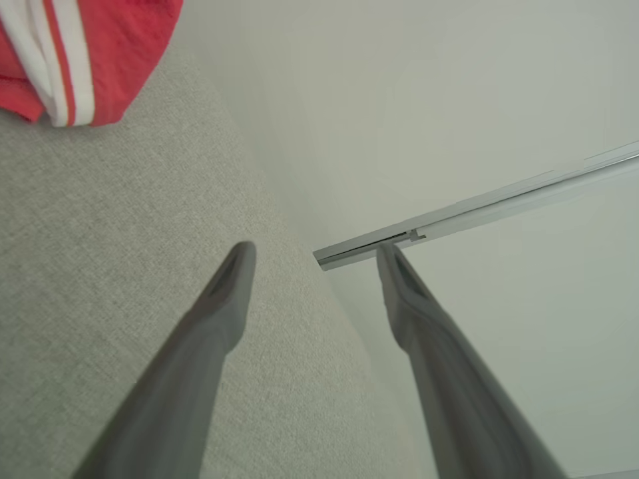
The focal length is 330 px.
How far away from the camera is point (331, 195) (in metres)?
0.72

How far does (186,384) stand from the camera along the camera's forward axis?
6.5cm

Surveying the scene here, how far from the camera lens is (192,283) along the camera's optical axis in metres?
0.22

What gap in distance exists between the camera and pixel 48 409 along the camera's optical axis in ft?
0.42

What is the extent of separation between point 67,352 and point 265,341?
14.7 centimetres

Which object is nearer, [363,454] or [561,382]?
[363,454]

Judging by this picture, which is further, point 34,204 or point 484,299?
point 484,299

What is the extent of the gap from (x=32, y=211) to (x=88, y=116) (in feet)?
0.17

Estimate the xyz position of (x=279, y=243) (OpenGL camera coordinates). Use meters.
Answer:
(-0.044, -0.005, -0.359)

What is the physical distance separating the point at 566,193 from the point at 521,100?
8.74 inches

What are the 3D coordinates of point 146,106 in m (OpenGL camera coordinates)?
(-0.125, 0.096, -0.233)

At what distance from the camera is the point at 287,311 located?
0.32m

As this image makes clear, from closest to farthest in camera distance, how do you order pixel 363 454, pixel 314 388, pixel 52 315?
pixel 52 315
pixel 314 388
pixel 363 454

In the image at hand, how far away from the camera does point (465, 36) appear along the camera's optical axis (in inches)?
21.34

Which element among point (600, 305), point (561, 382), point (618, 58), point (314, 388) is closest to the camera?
point (314, 388)

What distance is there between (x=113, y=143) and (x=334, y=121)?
50.2 centimetres

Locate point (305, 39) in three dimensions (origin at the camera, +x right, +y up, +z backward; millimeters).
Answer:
(-24, 363, -576)

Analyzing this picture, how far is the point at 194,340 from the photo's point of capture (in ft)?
0.24

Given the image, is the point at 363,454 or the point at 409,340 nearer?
the point at 409,340

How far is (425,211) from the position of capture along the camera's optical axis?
2.347ft

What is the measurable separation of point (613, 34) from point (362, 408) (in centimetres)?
72.7

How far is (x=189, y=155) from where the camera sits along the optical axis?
0.26 meters

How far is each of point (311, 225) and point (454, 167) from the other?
33.4 cm
